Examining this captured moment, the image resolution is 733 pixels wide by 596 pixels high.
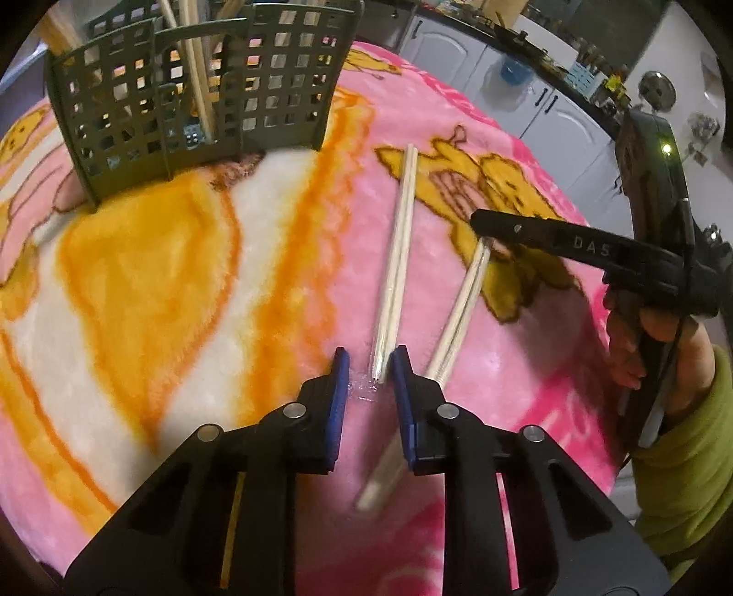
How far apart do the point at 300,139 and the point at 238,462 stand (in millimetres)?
191

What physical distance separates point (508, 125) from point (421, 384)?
1.634 metres

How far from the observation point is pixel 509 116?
3.791 feet

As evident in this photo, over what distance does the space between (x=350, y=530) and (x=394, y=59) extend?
63.3cm

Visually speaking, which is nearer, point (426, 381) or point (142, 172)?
point (426, 381)

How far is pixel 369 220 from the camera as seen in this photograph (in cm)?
16.1

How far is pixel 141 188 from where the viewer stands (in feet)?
0.408

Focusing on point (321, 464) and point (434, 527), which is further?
point (434, 527)

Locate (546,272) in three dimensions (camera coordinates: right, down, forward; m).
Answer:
(0.146, -0.016, 0.195)

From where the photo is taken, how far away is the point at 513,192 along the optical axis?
0.797ft

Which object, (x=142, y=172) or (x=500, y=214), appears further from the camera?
(x=500, y=214)

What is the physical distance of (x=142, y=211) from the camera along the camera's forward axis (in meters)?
0.119

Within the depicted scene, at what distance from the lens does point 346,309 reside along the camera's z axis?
129 millimetres

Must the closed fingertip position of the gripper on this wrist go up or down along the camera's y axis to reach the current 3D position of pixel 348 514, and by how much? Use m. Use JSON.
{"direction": "down", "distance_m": 0.052}

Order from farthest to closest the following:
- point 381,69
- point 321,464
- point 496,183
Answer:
point 381,69 > point 496,183 > point 321,464

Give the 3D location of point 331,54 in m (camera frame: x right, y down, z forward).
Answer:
(-0.020, -0.140, 0.122)

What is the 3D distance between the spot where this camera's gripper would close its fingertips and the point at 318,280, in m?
0.046

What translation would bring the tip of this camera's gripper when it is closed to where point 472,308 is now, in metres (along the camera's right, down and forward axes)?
(0.059, -0.026, 0.017)

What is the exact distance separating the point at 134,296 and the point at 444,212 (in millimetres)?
192

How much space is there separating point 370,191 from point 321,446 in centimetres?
15.2

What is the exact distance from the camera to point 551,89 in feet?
2.968

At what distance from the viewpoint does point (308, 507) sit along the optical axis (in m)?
0.083

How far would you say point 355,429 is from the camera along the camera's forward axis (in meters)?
0.104

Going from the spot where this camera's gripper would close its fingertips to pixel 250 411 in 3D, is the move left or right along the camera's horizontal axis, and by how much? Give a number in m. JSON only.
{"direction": "left", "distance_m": 0.044}

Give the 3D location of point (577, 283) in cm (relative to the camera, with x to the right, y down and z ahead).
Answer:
(19.5, -0.8, 20.6)

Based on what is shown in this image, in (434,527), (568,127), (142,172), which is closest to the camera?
(434,527)

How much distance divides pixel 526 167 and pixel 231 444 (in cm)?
38.5
